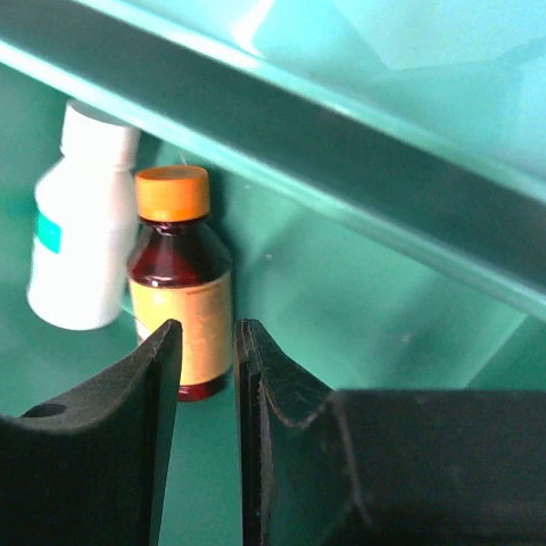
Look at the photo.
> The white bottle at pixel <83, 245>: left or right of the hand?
Should be left.
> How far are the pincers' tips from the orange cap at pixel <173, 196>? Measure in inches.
The orange cap at pixel <173, 196> is 2.0 in away.
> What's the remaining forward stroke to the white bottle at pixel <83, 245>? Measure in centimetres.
That'd be 4.9 cm.
